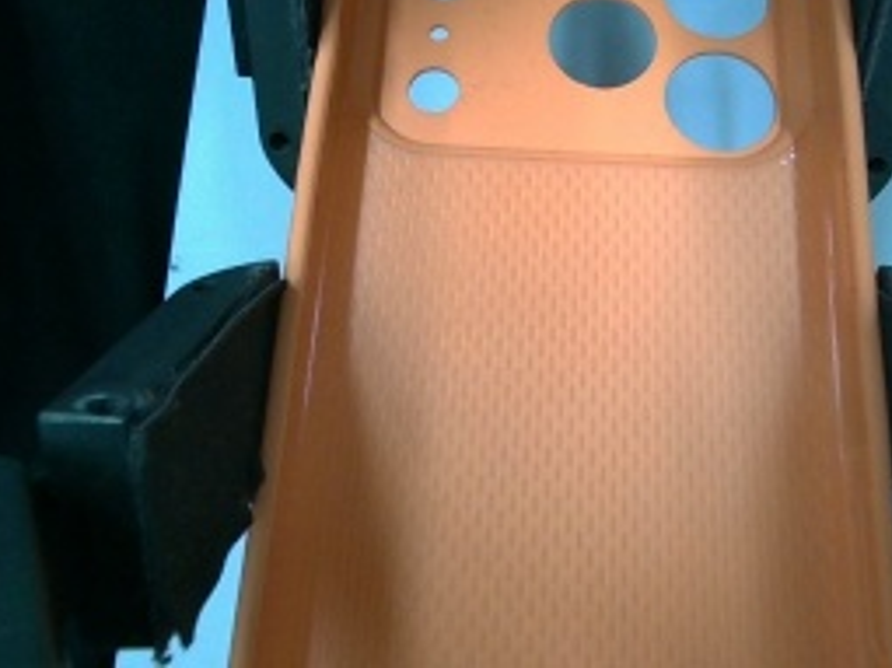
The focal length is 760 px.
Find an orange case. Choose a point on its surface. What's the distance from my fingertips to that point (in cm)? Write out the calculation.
Where the fingertips would meet: at (556, 292), depth ≈ 11.2 cm
Orange case: at (575, 438), depth ≈ 8.7 cm
Forward = object depth - fingertip depth = 8.7 - 11.2 = -2.5 cm
Right of the fingertips ≈ 0.0 cm
Down from the fingertips ≈ 1.5 cm
Distance = sqrt(forward^2 + right^2 + down^2) = sqrt((-2.5)^2 + 0.0^2 + 1.5^2) = 2.9 cm
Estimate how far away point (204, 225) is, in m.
0.187
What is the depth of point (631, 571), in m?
0.082
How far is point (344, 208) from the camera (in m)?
0.096
